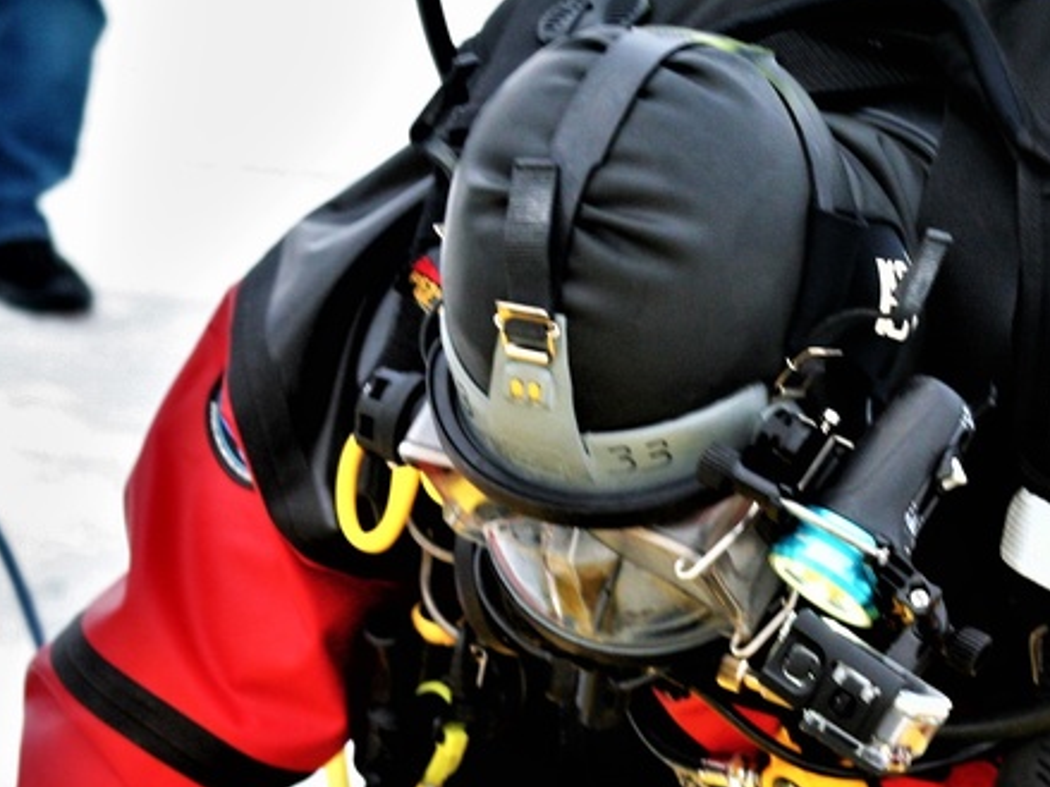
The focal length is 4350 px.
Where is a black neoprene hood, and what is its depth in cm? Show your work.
Position in the image: (639, 228)
Endpoints: (611, 32), (658, 419)
Apparent size = √((658 − 611)² + (419 − 32)²) = 390 px
Actual size ≈ 17.2 cm
Depth = focal length × actual size ÷ apparent size = 4350 × 17.2 ÷ 390 = 191.8 cm
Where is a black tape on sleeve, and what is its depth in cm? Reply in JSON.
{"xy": [163, 726], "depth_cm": 232.2}
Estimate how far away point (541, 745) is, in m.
2.381
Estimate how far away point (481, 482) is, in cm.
195.4
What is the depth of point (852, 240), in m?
1.947
